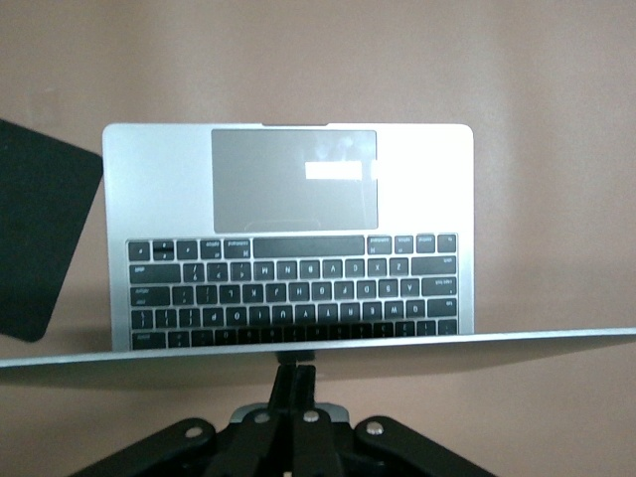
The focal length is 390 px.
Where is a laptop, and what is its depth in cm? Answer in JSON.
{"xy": [256, 234], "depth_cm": 31.5}
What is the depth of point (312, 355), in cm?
17.6
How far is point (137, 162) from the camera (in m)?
0.30
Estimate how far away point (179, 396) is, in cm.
32.0
